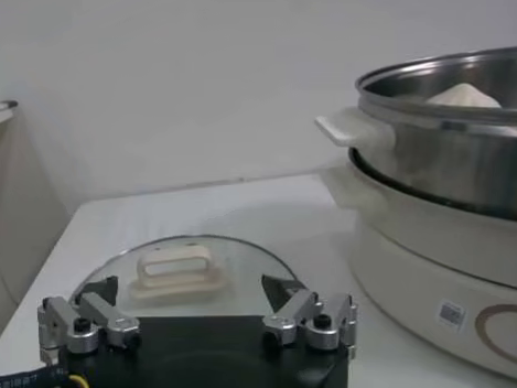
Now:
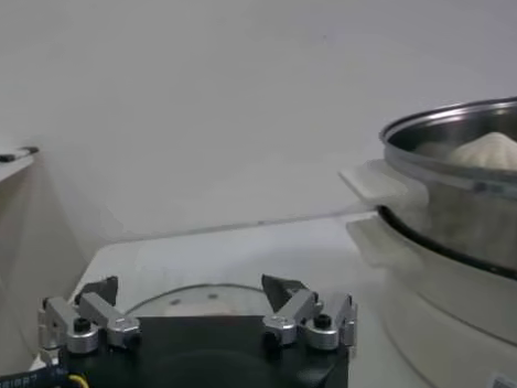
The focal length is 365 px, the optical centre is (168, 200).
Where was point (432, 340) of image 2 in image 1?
[392, 275]
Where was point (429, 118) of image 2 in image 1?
[402, 71]
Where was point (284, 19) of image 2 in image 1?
out of view
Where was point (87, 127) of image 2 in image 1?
[67, 80]
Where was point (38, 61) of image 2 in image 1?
[14, 8]
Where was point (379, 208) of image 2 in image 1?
[350, 152]
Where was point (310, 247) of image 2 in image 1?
[287, 201]
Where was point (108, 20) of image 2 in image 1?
out of view
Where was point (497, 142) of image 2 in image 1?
[465, 92]
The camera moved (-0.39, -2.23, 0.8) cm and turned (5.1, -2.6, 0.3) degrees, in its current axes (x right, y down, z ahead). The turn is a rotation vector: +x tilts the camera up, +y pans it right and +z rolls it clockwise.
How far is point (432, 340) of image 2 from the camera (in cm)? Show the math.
Match in image 1: (392, 275)
Lens distortion: small
Corrected for the turn = (392, 275) rotated by (-5.1, 2.6, -0.3) degrees = (422, 311)
Parallax in y = 311 - 340 = -29 px
Pixels from centre = 311 - 200 = 111 px
Depth = (focal length × move down - pixels from centre × move ahead) / parallax = (365 × (-2.23) - 111 × 0.8) / (-29) = (-813.95 - 88.8) / (-29) = -902.75 / (-29) = 31.1 cm
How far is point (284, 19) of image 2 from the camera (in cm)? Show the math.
Match in image 1: out of view, so can't triangulate
Depth ≈ 59.5 cm
